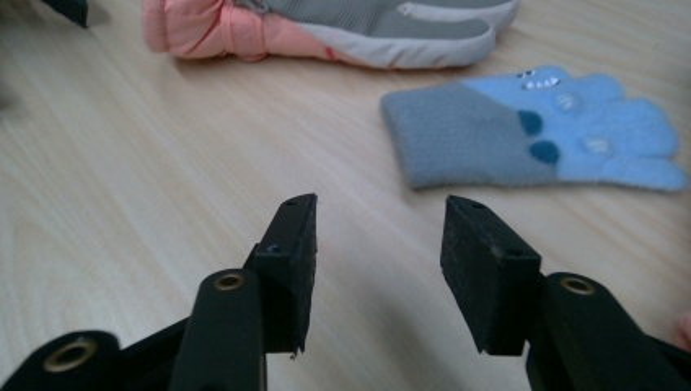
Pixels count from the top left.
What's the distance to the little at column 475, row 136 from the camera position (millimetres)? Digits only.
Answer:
166
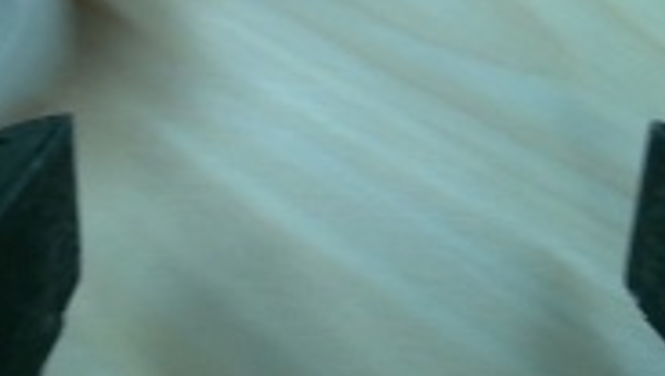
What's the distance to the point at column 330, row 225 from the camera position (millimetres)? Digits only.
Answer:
123
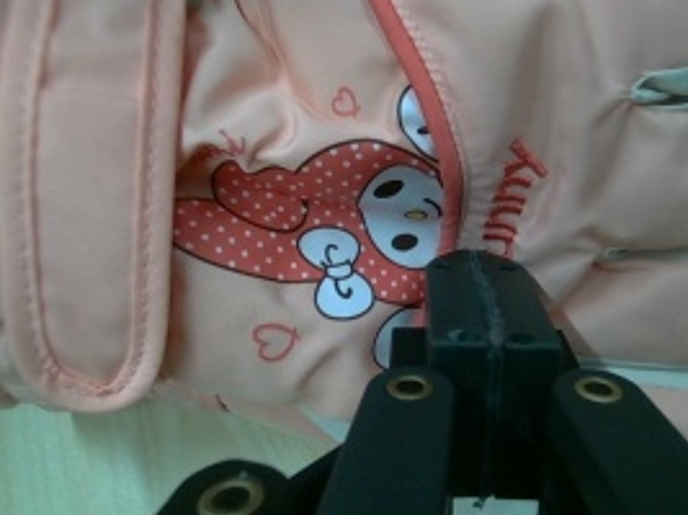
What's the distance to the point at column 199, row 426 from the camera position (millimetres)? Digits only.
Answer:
152
